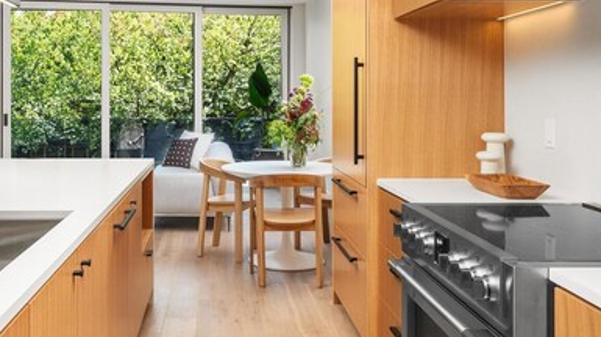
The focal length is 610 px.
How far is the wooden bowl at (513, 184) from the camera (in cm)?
217.6
